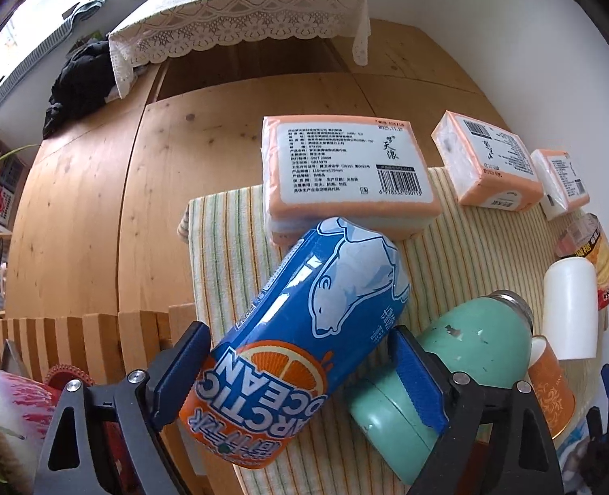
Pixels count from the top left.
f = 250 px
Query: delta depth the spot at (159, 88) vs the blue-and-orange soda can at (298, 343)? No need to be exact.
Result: approx. 559 mm
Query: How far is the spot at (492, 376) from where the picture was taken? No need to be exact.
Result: approx. 80 mm
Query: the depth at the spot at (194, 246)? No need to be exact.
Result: approx. 167 mm
